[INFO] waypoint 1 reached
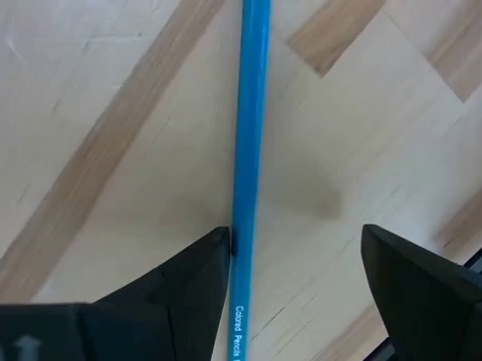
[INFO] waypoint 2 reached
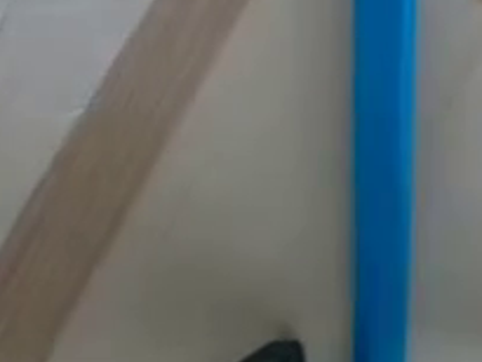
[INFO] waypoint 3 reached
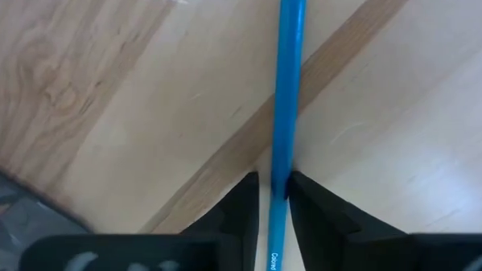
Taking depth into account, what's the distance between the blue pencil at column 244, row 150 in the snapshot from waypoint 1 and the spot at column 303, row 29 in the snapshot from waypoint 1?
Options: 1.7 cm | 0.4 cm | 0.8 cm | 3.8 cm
3.8 cm
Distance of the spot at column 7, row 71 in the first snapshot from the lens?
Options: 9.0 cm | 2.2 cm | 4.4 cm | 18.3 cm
9.0 cm
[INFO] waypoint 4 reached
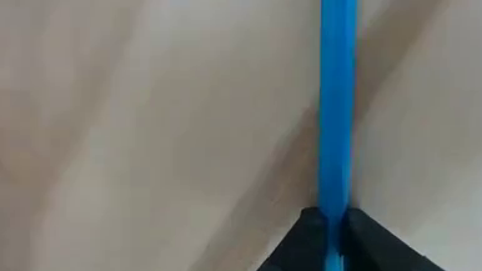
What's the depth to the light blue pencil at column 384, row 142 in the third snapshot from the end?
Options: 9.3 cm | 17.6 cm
9.3 cm
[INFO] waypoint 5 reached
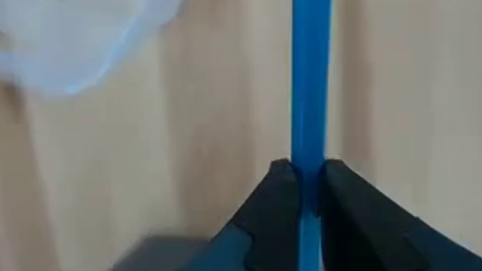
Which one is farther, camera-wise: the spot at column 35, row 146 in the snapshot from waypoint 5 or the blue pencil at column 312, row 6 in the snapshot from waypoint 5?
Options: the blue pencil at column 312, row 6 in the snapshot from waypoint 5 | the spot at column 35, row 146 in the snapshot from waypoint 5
the spot at column 35, row 146 in the snapshot from waypoint 5
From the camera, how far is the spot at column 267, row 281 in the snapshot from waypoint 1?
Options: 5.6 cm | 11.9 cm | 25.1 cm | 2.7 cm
11.9 cm
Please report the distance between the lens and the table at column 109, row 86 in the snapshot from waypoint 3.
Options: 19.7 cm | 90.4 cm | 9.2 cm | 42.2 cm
9.2 cm
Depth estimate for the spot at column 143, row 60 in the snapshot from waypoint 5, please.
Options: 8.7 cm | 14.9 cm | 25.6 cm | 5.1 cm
25.6 cm
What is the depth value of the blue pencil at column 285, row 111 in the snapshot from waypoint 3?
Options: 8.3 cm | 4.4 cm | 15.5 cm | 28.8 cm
8.3 cm
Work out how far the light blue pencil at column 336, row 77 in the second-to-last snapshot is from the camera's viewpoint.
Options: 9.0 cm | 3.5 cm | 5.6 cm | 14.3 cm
9.0 cm
